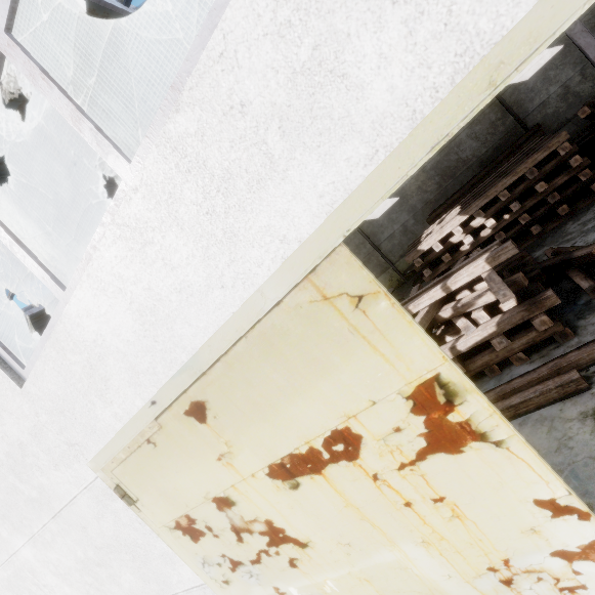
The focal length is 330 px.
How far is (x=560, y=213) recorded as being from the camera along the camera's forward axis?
29.3 ft

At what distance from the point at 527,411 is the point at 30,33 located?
8.23m

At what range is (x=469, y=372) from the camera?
6.36m

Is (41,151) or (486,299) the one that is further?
(486,299)

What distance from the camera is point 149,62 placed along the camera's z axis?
5558mm

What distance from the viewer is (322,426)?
176cm

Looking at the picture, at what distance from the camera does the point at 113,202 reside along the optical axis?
1.83 m

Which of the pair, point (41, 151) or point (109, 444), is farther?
point (41, 151)

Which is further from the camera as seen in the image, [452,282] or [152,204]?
[452,282]

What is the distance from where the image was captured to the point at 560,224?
9119mm

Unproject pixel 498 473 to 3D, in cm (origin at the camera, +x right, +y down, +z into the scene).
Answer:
(93, 81, 149)

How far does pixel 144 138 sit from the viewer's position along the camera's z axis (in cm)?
162

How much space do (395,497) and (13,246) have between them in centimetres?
287

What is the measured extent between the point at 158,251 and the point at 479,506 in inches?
81.9

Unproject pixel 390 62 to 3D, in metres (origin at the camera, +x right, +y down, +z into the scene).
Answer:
(0.32, -0.81, 1.11)

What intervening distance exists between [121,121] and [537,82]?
50.9ft

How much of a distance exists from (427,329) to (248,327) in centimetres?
669

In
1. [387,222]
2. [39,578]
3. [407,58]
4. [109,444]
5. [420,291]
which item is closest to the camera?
[407,58]

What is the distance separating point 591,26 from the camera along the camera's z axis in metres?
11.7

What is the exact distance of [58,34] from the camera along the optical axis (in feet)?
13.5

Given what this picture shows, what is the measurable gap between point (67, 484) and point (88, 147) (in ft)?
18.1

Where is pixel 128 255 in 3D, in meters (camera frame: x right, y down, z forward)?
(-0.94, -0.24, 1.85)

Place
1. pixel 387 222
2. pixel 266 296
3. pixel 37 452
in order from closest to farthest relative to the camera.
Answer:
pixel 266 296 → pixel 37 452 → pixel 387 222
